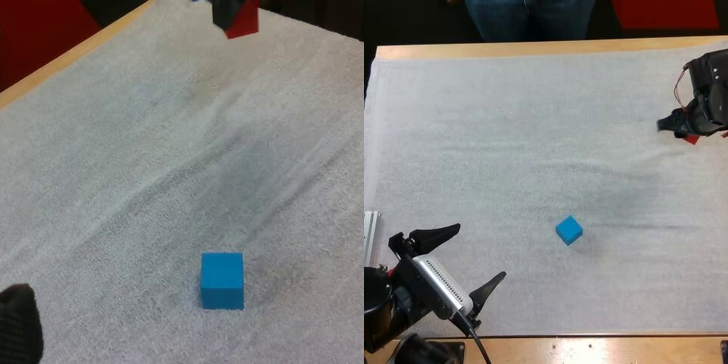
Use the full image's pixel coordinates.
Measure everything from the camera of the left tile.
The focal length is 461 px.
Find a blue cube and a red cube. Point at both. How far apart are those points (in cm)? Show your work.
Blue cube: pixel (221, 280), depth ≈ 42.5 cm
Red cube: pixel (243, 18), depth ≈ 52.0 cm
Difference across the image ≈ 27.7 cm
Depth difference = 52.0 - 42.5 = 9.5 cm
Distance = √(difference across the image² + depth difference²) = √(27.7² + 9.5²) = 29.3 cm
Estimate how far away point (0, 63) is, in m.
1.050
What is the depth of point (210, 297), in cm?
43.5
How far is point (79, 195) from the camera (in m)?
0.571
